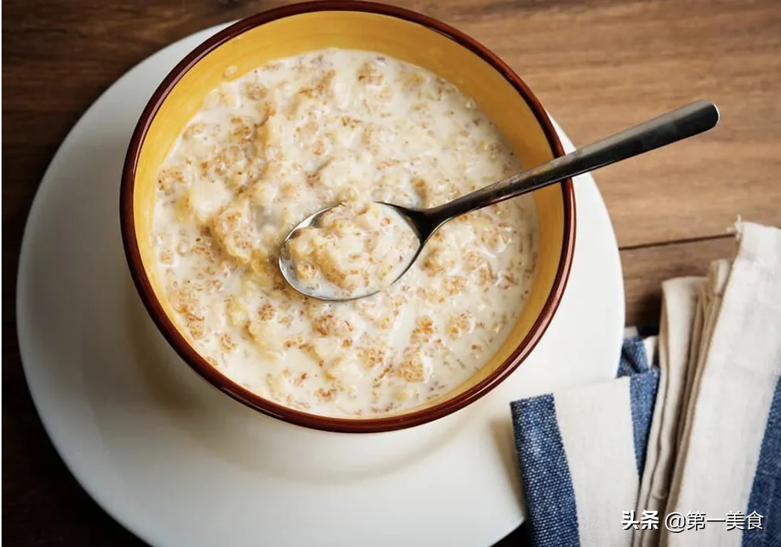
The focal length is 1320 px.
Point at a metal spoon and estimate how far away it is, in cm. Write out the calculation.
Location: (532, 179)
Edges: (285, 276), (717, 110)
Span in pixels = √((717 − 285)² + (276 − 110)²) = 463 px
Real span ≈ 15.6 cm
Depth = focal length × real span / span in pixels = 1320 × 15.6 / 463 = 44.5 cm
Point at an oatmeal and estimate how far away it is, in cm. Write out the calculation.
Location: (317, 168)
Edges: (185, 127), (502, 340)
Span in pixels = √((502 − 185)² + (340 − 127)²) = 382 px
Real span ≈ 13.5 cm
Depth = focal length × real span / span in pixels = 1320 × 13.5 / 382 = 46.6 cm
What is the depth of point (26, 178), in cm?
51.2
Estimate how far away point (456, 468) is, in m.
0.473
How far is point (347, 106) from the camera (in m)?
0.484
